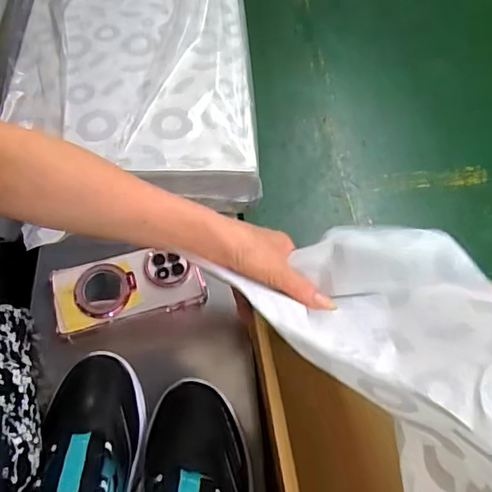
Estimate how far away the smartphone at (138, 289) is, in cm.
54.2
